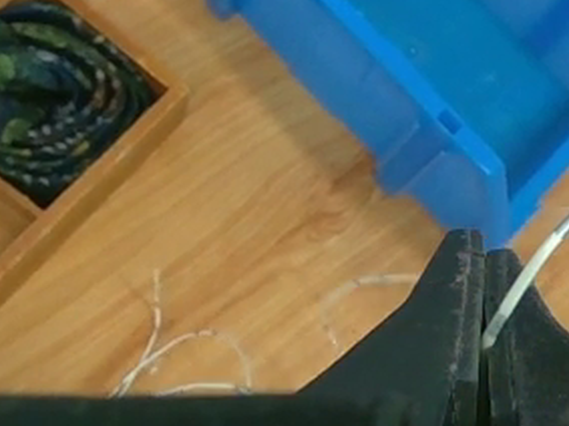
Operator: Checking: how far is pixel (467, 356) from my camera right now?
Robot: ~9.2 centimeters
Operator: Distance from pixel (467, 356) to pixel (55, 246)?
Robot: ~38.3 centimeters
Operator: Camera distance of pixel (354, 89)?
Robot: ~45.0 centimeters
